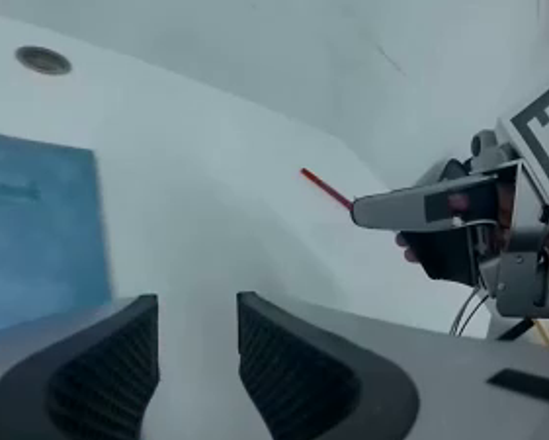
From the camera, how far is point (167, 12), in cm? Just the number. 51.1
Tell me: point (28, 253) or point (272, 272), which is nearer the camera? point (28, 253)
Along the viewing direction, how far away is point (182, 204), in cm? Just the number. 24.5
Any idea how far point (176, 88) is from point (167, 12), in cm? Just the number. 28.4
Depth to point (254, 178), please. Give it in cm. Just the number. 36.3
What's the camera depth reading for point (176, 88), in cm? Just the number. 40.3
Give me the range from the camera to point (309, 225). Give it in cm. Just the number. 37.1
